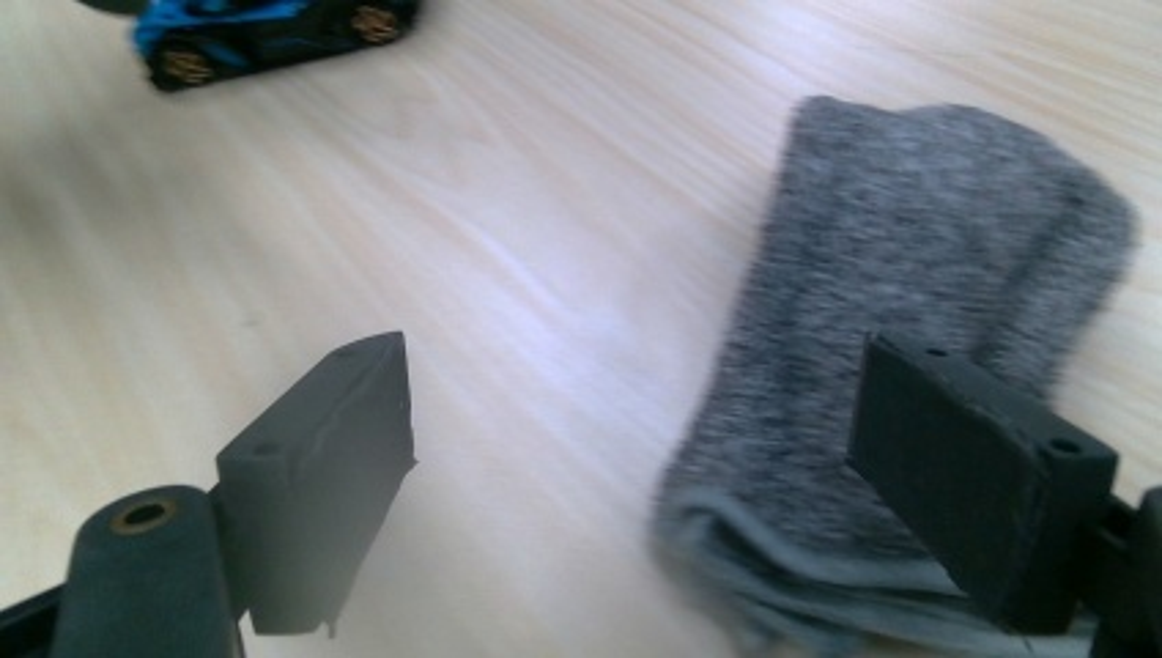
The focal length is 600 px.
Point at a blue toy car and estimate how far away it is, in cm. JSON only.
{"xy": [258, 34], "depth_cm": 26.4}
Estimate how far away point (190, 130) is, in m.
0.264
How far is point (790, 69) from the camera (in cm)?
23.6
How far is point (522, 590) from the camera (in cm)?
15.1
